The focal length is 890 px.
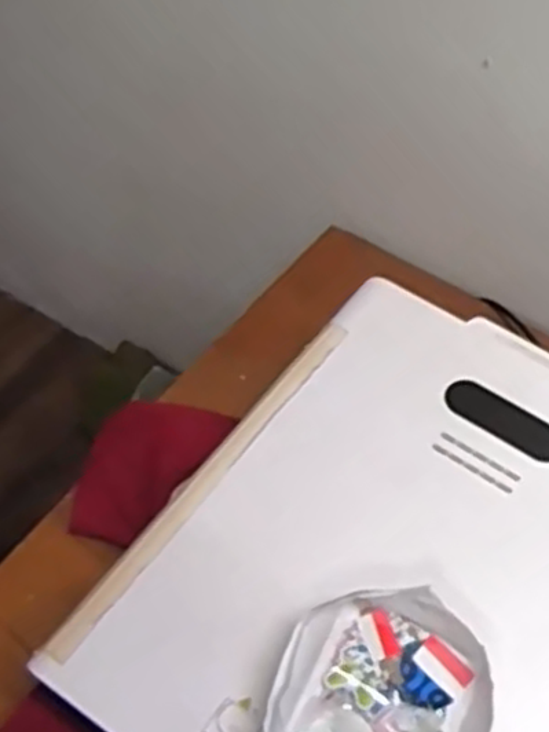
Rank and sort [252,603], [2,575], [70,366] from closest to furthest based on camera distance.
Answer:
[252,603]
[2,575]
[70,366]

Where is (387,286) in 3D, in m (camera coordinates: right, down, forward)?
(0.116, -0.080, 0.916)

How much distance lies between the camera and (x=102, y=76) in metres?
1.522

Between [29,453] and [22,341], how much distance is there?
40.2 centimetres

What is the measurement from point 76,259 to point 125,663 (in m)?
1.530

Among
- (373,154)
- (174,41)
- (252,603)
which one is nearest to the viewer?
(252,603)

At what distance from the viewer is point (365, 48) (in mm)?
1623

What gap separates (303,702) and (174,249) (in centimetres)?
142.9

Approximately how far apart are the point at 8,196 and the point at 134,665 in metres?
1.435

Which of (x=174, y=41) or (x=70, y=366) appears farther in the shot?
(x=70, y=366)

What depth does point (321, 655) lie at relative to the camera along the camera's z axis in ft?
2.254

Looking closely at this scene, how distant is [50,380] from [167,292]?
0.332 metres

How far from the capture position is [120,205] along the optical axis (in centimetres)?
189.1

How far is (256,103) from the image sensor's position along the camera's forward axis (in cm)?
165.3

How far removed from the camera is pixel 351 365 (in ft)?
2.806

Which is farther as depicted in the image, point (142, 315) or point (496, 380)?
point (142, 315)

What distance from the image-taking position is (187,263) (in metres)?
2.021

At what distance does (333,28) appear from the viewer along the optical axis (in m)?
1.558

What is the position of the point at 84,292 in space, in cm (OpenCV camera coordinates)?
(-45.9, -17.7, 222.6)

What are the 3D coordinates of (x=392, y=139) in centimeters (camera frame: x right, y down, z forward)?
(21.9, -41.6, 166.4)

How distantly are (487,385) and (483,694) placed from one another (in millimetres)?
308

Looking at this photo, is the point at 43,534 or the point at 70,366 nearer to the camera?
the point at 43,534

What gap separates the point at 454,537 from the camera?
29.62 inches
